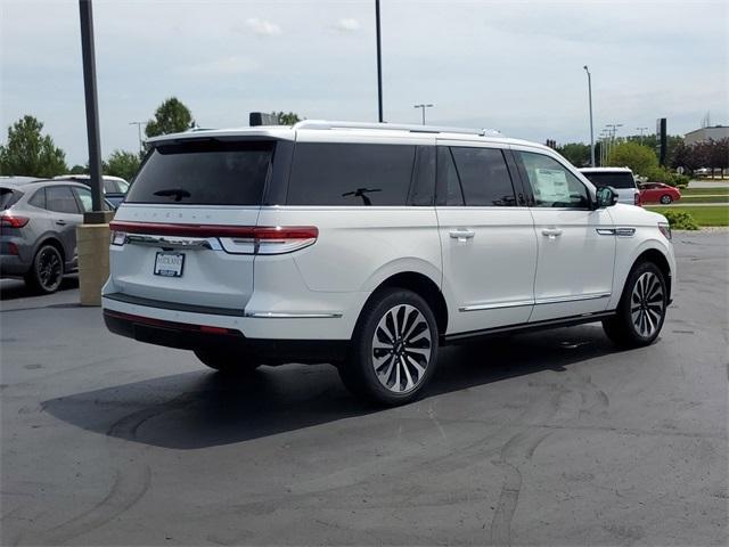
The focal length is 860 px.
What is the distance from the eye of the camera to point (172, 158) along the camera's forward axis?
6043 mm

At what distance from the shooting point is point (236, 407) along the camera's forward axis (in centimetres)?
616

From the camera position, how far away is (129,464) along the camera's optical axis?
495 cm

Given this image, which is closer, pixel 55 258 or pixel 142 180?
pixel 142 180

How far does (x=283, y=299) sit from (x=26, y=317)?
20.5ft

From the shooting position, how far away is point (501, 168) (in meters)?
6.93

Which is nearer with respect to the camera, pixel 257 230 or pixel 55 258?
pixel 257 230

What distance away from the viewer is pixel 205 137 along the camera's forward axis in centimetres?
576

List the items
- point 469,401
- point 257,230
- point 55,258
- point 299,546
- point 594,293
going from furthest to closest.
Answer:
point 55,258, point 594,293, point 469,401, point 257,230, point 299,546

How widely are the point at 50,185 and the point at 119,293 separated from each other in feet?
25.5

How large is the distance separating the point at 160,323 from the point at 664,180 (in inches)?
2848

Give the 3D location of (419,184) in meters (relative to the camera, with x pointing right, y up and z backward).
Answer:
(0.40, 0.65, -6.25)

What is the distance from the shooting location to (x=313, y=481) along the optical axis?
466 centimetres

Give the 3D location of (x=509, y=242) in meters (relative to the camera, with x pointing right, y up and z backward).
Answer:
(1.15, 0.25, -6.77)

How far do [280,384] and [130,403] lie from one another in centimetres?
119

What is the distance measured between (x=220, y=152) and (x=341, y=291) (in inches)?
48.9

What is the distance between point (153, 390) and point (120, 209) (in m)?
1.44

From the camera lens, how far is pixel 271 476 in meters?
4.72

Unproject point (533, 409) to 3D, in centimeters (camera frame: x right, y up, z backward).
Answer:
(120, -97, -609)

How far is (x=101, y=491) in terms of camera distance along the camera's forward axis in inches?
178

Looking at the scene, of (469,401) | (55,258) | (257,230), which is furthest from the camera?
(55,258)

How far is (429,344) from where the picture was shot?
621cm
